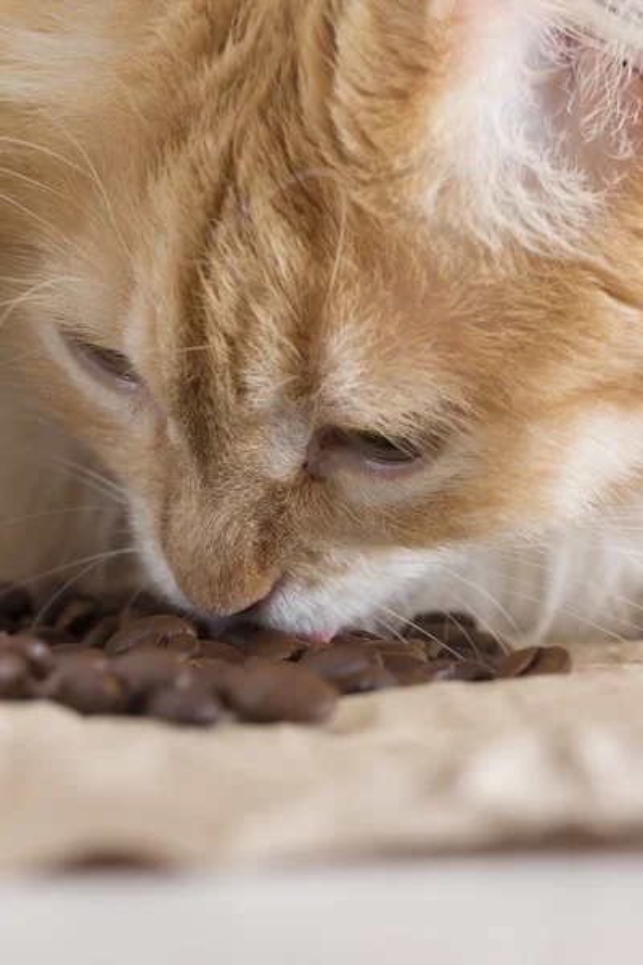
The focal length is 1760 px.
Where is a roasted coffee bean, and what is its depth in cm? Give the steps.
Position in the image: (278, 693)
Edge pixels: (225, 685), (336, 700)
Size in pixels = √((336 − 225)² + (700 − 685)²) = 112 px
Actual size ≈ 1.1 cm
Depth = focal length × actual size / size in pixels = 1760 × 1.1 / 112 = 17.3 cm
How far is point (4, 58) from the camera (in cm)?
23.3
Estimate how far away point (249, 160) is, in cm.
21.2
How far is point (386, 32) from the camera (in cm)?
20.5
